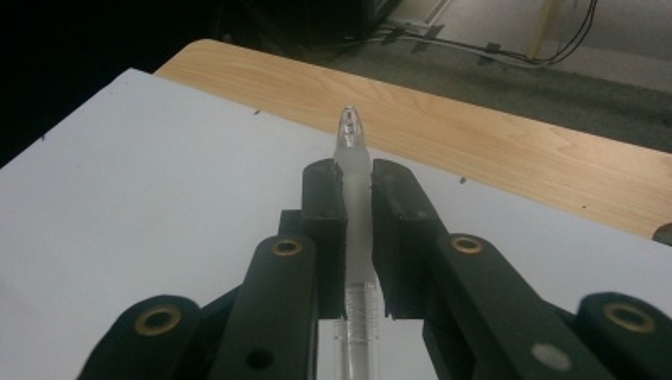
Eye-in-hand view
Locate the white table sheet and estimate the distance from the camera (cm). Answer: <140, 179>, 32.4 cm
Is pixel <218, 188> in front of pixel <260, 39>, as seen from the camera? Answer: yes
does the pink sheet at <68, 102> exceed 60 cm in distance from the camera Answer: not found
How far apart are pixel <416, 284> and pixel <471, 32> in real space, point to point? In cm, please. Answer: 165.9 cm
